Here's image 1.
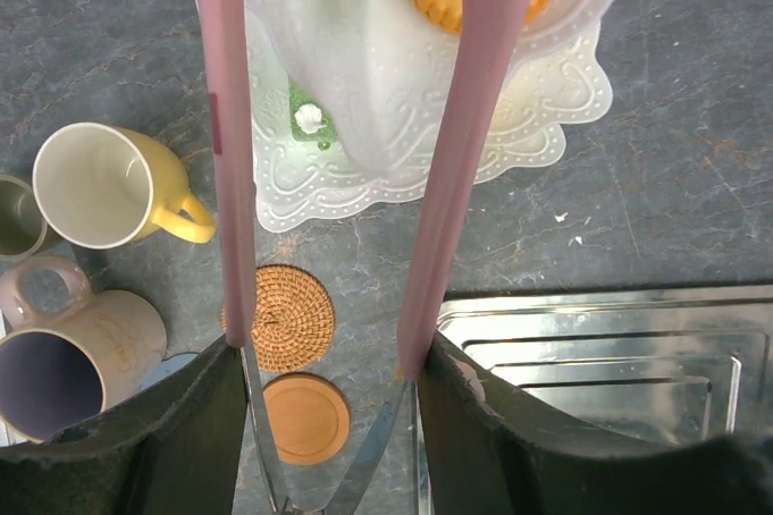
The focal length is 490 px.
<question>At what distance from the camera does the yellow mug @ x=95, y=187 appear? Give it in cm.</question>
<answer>About 36.2 centimeters from the camera.</answer>
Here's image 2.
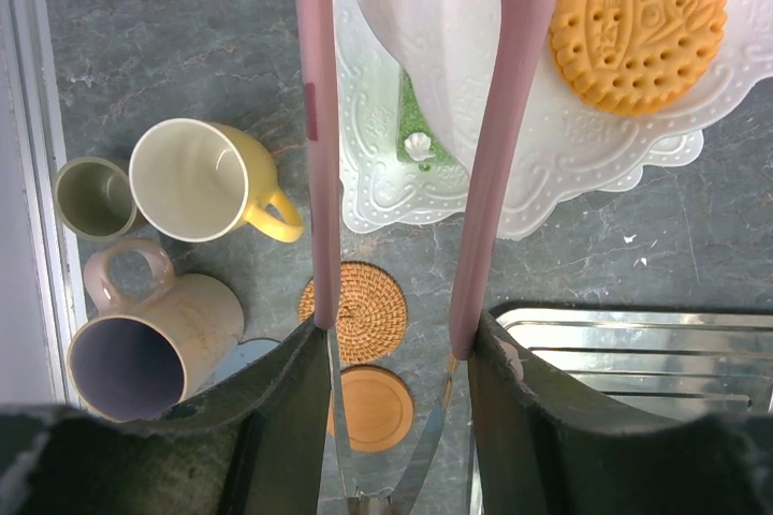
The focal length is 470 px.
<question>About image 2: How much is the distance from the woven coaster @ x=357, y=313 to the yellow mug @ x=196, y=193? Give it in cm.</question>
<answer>Just about 16.9 centimeters.</answer>
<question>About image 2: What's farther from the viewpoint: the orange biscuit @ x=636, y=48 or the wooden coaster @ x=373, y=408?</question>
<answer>The more distant is the wooden coaster.</answer>
